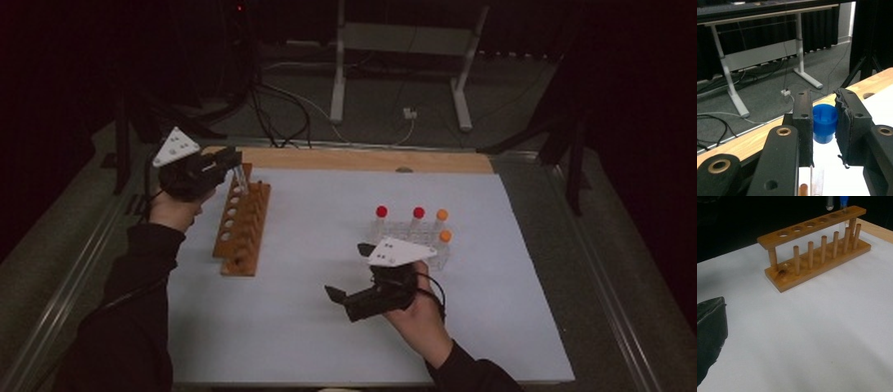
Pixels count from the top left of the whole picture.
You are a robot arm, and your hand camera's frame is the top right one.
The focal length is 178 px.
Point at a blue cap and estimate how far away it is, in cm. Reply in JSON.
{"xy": [824, 123], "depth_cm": 9.2}
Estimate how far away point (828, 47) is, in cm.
263.3
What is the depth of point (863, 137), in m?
0.076
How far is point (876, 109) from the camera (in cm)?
45.7
